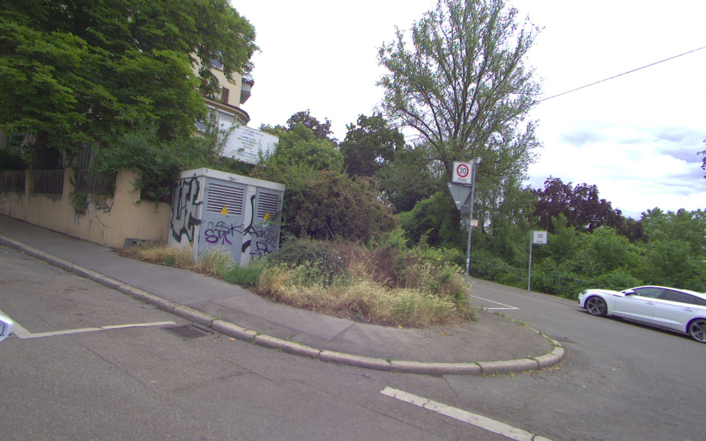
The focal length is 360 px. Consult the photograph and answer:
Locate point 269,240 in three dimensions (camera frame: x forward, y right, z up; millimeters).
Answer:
(10832, -2540, -295)

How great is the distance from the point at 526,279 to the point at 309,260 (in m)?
14.9

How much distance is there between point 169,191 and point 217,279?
3929 millimetres

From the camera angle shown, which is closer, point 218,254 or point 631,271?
point 218,254

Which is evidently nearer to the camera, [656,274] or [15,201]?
[15,201]

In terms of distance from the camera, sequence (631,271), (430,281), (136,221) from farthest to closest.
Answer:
1. (631,271)
2. (136,221)
3. (430,281)

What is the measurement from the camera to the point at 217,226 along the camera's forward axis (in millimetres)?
9688

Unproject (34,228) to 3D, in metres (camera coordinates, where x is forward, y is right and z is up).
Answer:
(12.11, -10.70, 0.07)

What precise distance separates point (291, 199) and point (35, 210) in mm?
9506

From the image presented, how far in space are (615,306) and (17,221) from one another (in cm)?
2137

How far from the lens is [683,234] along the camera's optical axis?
5019cm

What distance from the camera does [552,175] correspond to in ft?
131

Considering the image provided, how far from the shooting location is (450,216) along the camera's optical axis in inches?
1007

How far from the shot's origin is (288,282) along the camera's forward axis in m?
7.15

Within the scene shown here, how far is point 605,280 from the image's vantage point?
1616cm

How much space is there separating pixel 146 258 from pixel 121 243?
163 centimetres

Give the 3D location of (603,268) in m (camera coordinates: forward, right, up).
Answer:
(16.92, 11.62, -1.71)

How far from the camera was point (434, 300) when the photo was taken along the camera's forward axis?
6.94 m

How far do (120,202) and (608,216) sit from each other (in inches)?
1508

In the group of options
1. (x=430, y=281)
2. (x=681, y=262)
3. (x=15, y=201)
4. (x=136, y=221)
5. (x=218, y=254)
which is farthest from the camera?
(x=681, y=262)

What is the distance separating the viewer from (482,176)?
2565 centimetres

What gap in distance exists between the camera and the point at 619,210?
33.4 m

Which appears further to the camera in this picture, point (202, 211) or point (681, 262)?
point (681, 262)
